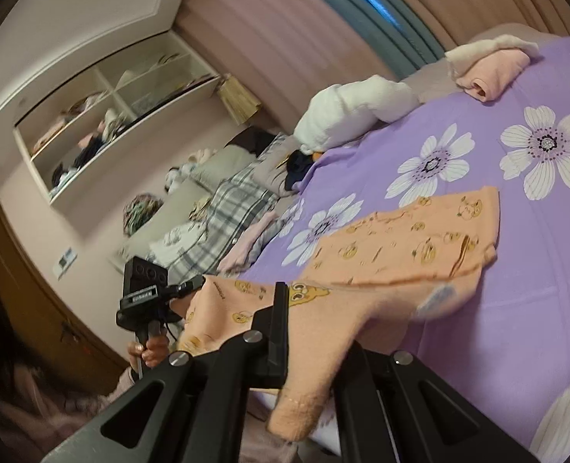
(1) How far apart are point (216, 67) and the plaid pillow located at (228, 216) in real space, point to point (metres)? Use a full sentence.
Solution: distance from point (216, 67) to the plaid pillow located at (228, 216) is roughly 1.43 m
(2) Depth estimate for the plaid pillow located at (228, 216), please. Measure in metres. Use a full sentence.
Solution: From the lens, the plaid pillow located at (228, 216) is about 1.12 m away.
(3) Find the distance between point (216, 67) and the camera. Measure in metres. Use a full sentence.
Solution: In camera coordinates, point (216, 67) has a depth of 1.59 m.
